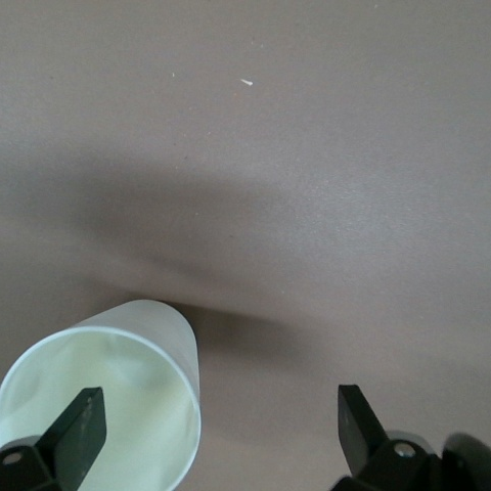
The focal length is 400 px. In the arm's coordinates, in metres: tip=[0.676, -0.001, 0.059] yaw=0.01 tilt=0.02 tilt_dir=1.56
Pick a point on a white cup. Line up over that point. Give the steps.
White cup: pixel (134, 350)
Going straight down, the gripper lands at: (226, 342)
Error right in the picture ≈ -0.052 m
Error up in the picture ≈ -0.003 m
Picture right, in the arm's axes = (cos(yaw), sin(yaw)) = (cos(0.01), sin(0.01)) = (1.000, 0.010)
Picture up, in the arm's axes = (-sin(yaw), cos(yaw)) = (-0.010, 1.000)
Move = error right × picture right + error up × picture up = -0.052 × (1.000, 0.010) + (-0.003) × (-0.010, 1.000) = (-0.052, -0.004) m
Target = tip + move = (0.676, -0.001) + (-0.052, -0.004) = (0.624, -0.005) m
Length of the move = √((-0.052)² + (-0.004)²) = 0.052 m
Already lined up (within 0.02 m)? 0.052 ≥ 0.02, so no
